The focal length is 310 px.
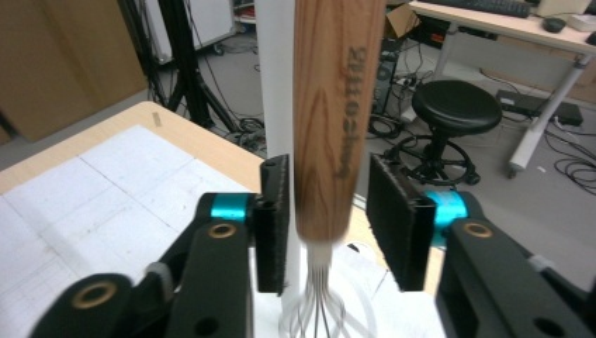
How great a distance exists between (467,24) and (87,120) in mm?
1972

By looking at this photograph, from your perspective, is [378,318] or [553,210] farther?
[553,210]

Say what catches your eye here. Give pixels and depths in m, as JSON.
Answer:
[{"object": "handle", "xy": [331, 119], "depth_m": 0.084}]

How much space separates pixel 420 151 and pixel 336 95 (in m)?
1.551

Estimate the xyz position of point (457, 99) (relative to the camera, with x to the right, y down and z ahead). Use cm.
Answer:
(58.4, -25.3, 111.0)

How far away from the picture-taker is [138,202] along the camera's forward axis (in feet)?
1.666

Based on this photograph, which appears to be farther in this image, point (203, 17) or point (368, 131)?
point (203, 17)

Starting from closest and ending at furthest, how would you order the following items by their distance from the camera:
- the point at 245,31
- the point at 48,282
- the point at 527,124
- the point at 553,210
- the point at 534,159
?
1. the point at 48,282
2. the point at 553,210
3. the point at 534,159
4. the point at 527,124
5. the point at 245,31

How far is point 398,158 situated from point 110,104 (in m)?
1.684

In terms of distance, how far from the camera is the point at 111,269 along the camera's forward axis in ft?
1.374

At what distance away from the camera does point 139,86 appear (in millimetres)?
1942

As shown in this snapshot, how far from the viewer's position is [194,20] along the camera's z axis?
2.132 metres

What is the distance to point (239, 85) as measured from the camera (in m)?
2.057

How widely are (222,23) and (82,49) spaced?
41.86 inches

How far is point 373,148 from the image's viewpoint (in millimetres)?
1615

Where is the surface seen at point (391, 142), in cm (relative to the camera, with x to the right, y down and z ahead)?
(50.5, -13.8, 164.4)

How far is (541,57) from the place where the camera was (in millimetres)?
1495

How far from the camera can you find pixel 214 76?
83.74 inches
